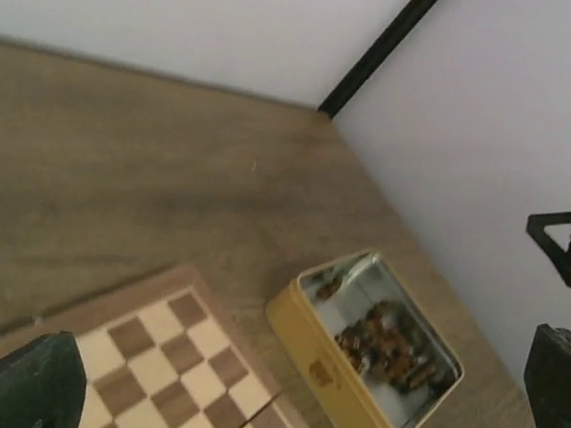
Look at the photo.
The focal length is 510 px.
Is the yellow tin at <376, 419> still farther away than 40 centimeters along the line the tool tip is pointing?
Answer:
No
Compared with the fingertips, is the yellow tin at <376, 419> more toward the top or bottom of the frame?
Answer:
Bottom
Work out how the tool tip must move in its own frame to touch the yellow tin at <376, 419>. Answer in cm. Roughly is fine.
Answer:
Right: 7 centimeters, down: 32 centimeters, forward: 25 centimeters
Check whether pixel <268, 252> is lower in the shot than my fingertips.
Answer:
No
